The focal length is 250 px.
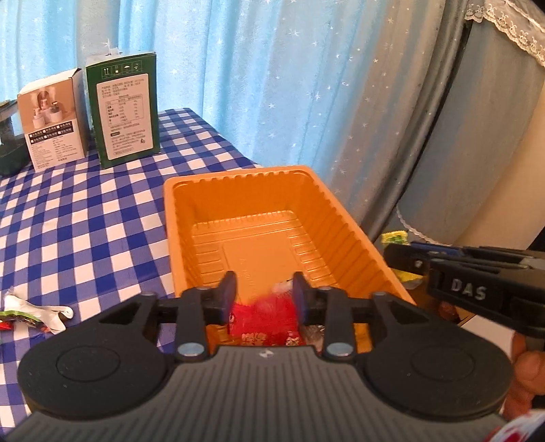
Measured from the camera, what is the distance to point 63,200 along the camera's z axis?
0.329 meters

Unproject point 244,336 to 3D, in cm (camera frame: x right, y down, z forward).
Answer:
(-1.8, 10.5, 20.3)

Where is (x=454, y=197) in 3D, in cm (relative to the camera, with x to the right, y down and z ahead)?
(79.2, -7.4, 85.5)

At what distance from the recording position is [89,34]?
390 millimetres

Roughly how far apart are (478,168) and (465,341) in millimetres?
1063

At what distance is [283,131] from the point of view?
858mm

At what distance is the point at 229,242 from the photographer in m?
0.330

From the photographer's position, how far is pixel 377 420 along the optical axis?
3.5 centimetres

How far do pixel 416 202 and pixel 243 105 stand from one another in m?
0.849

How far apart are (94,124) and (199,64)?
0.401 metres

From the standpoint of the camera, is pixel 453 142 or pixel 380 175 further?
pixel 380 175

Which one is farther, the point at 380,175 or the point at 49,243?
the point at 380,175

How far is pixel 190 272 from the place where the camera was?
0.785 ft

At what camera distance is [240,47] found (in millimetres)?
636

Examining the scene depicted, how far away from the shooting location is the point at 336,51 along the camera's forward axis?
27.94 inches

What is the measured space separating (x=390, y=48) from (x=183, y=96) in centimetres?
79.5

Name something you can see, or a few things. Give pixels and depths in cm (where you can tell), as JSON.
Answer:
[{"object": "orange tray", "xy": [344, 218], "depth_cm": 30.0}, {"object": "green box", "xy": [123, 109], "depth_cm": 36.3}, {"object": "white box", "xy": [51, 119]}, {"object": "blurred red snack packet", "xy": [264, 315], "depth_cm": 22.0}]

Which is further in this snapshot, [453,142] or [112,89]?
[453,142]
